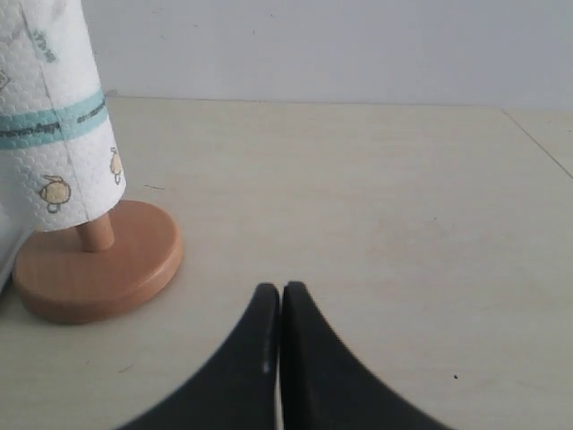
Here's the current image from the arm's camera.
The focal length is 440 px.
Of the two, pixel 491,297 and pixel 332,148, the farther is pixel 332,148.
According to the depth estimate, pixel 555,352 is 31.4 cm from the camera.
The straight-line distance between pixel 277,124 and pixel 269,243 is 25.1 cm.
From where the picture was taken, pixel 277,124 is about 60.7 cm away.
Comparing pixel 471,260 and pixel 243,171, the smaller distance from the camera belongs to pixel 471,260.
